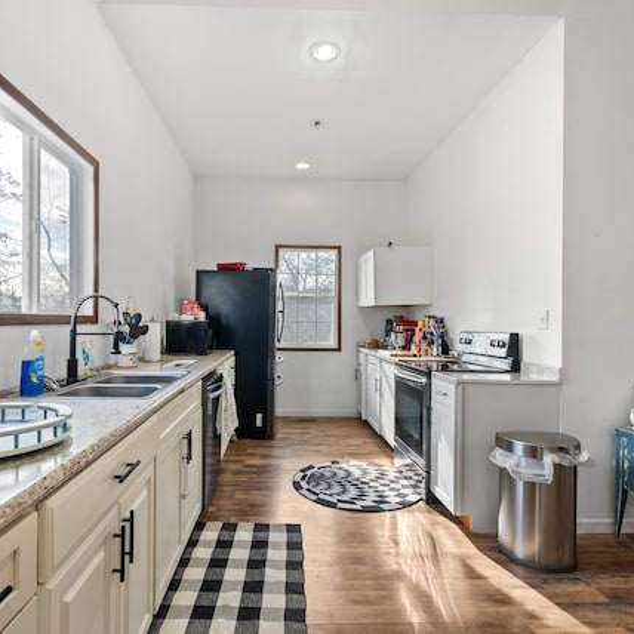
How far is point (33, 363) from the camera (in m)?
1.67
